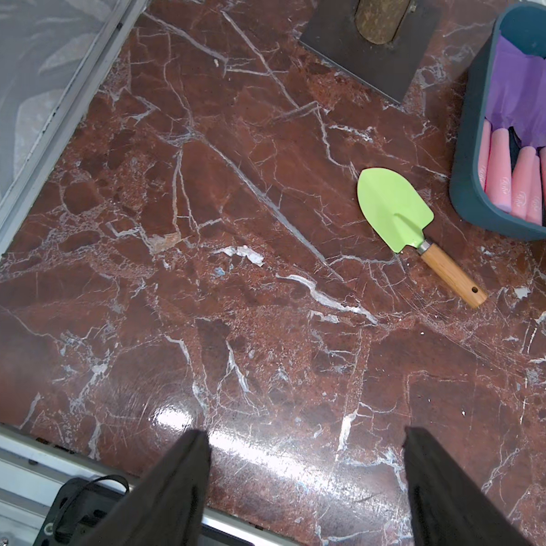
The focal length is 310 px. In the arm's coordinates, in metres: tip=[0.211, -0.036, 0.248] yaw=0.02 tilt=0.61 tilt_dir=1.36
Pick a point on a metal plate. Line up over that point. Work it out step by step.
Metal plate: pixel (384, 65)
Where the gripper would land: (268, 351)
Offset right in the image ≈ 0.139 m
Offset up in the image ≈ 0.326 m
Image right, in the arm's axes = (cos(yaw), sin(yaw)) = (cos(0.02), sin(0.02)) = (1.000, 0.020)
Image up, in the arm's axes = (-sin(yaw), cos(yaw)) = (-0.020, 1.000)
Move = offset right × image right + offset up × image up = 0.139 × (1.000, 0.020) + 0.326 × (-0.020, 1.000) = (0.132, 0.329) m
New position = tip + move = (0.211, -0.036) + (0.132, 0.329) = (0.343, 0.293) m
Length of the move = √(0.132² + 0.329²) = 0.354 m
Lined up before the move (within 0.02 m)? 0.354 ≥ 0.02, so no
